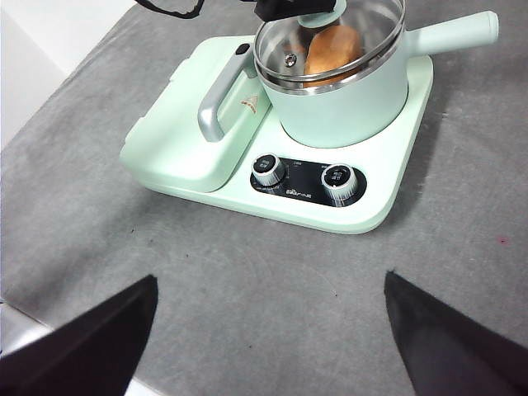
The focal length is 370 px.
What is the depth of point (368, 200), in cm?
36.1
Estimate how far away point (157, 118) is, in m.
0.503
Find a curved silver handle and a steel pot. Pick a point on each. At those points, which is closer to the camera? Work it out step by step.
Curved silver handle: pixel (241, 61), depth ≈ 44.3 cm
Steel pot: pixel (336, 115), depth ≈ 36.9 cm
Comparison: 36.9 < 44.3
Answer: steel pot
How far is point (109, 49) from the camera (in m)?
0.893
